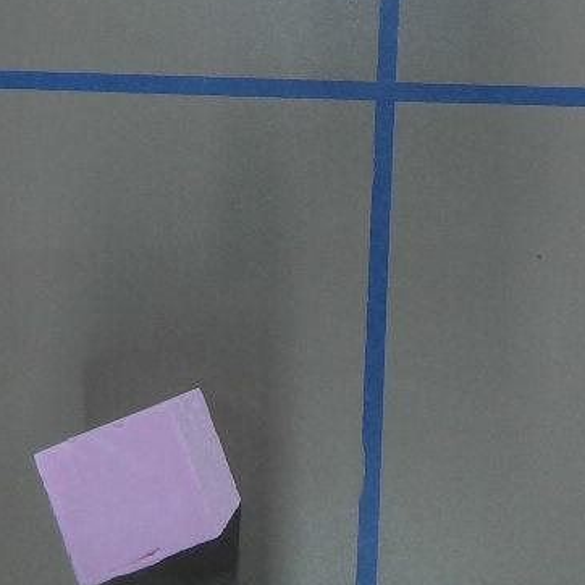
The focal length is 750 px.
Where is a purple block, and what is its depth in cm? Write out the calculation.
Position in the image: (141, 487)
Opposite edges: (58, 520), (224, 457)
Span in the image = sqrt((224 - 58)^2 + (520 - 457)^2) = 178 px
Real span ≈ 7.8 cm
Depth = focal length * real span / span in the image = 750 * 7.8 / 178 = 32.9 cm
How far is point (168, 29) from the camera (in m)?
0.40
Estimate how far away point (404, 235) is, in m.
0.38
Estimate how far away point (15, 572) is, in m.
0.37
